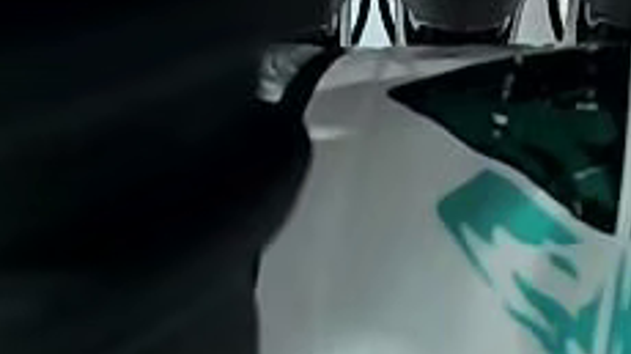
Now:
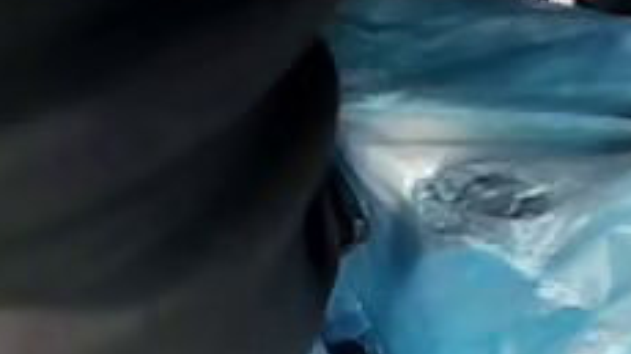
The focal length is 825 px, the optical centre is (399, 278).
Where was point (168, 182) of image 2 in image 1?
on the gripper
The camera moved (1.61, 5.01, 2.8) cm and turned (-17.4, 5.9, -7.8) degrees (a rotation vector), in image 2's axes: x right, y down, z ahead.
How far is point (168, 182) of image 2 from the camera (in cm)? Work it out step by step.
Same point in image 1: it moves with the camera, so can't triangulate
Depth ~ 5.5 cm
